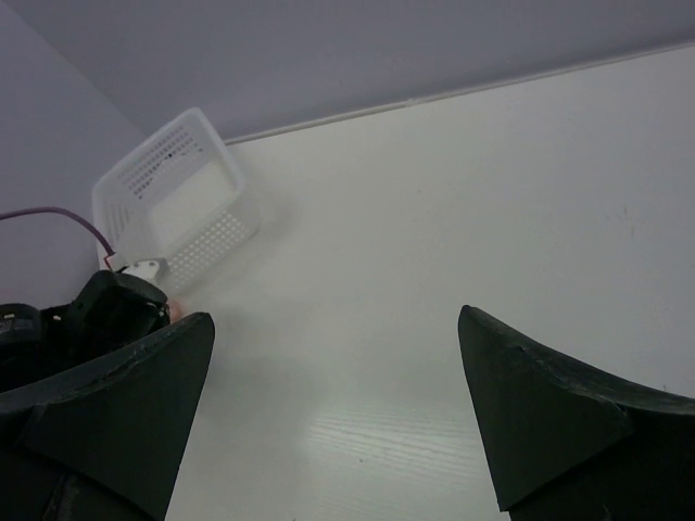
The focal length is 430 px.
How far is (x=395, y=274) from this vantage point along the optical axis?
0.546 m

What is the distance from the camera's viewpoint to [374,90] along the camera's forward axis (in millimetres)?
726

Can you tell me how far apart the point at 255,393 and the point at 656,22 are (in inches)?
27.15

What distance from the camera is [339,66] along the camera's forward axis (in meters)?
0.699

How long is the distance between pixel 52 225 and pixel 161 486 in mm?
877

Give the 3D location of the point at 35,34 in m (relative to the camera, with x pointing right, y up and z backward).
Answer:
(-0.580, 0.423, -0.784)

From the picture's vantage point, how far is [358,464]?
441mm

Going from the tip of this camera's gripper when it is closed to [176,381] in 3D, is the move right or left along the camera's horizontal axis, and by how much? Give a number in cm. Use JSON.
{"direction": "left", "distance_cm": 4.3}

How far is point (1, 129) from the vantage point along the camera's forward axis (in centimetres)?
73.7

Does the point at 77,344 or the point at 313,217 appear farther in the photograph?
the point at 313,217

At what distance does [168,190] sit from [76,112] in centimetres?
23.4

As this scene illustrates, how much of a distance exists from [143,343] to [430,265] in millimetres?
449

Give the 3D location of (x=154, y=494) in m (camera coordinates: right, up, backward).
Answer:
(-0.048, -0.057, -0.104)

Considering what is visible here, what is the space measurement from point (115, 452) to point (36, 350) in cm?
34.6

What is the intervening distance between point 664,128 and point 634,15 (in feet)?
0.526

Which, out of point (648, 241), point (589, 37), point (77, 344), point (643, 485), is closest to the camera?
point (643, 485)

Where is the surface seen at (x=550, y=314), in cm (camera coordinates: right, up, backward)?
(20.6, -5.2, -43.9)

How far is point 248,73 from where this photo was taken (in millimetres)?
753

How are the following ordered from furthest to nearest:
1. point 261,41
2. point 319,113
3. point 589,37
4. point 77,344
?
point 319,113 > point 261,41 > point 589,37 > point 77,344

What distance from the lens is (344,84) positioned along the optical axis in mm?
727

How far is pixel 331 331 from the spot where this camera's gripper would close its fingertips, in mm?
399

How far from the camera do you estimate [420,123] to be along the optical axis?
680 mm

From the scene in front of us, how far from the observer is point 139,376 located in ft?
0.320

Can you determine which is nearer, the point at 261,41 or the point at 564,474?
the point at 564,474

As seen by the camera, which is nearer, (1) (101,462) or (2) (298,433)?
(1) (101,462)

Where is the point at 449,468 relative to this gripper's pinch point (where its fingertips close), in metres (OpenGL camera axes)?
(0.099, -0.174, -0.254)

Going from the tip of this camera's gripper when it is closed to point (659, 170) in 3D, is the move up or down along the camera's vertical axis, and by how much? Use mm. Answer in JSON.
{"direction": "up", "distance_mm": 122}
